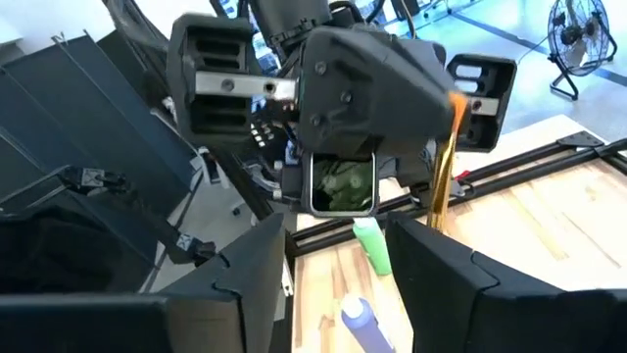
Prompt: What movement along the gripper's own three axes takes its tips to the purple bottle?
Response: right by 2.4 in / down by 12.5 in / forward by 10.6 in

